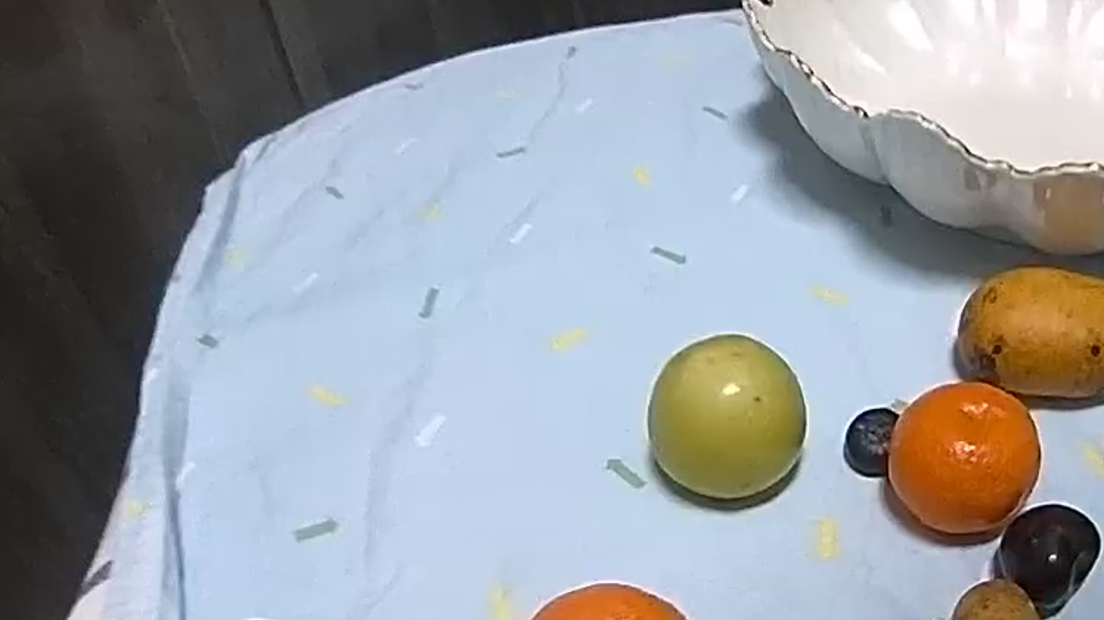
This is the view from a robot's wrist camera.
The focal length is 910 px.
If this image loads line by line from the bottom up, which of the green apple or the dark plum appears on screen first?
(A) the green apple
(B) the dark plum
(B)
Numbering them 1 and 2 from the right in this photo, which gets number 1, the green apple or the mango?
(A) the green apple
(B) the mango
(B)
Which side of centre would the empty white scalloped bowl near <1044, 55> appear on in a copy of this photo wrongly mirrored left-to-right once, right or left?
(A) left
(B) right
(A)
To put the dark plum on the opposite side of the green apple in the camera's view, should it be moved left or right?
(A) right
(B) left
(B)
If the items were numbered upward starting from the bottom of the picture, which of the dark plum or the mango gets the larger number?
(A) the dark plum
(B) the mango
(B)
